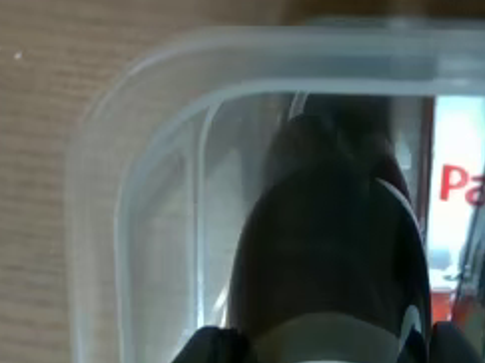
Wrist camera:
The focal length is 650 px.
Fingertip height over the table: 8cm
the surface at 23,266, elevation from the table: 0cm
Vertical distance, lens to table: 17cm
